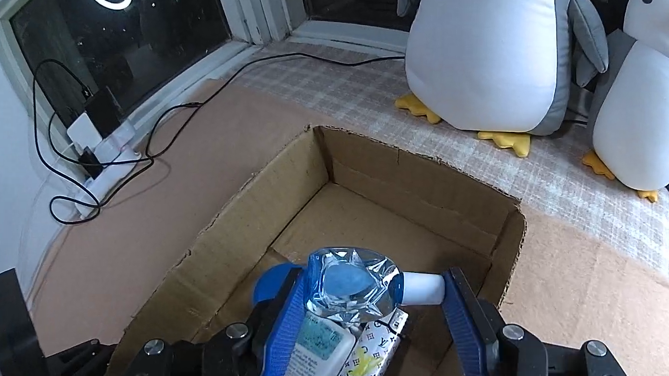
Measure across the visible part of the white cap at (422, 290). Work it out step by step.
True span ~ 1.3 cm
Edges: (422, 305), (424, 272)
Span in pixels = sqrt((424 - 422)**2 + (305 - 272)**2) = 33 px
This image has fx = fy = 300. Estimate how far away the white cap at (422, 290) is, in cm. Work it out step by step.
Distance = focal length * true span / span in pixels = 300 * 1.3 / 33 = 11.8 cm
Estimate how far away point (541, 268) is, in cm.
19.7
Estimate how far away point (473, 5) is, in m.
0.195
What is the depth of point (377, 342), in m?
0.161
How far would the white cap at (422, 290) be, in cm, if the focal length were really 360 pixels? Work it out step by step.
Distance = focal length * true span / span in pixels = 360 * 1.3 / 33 = 14.2 cm
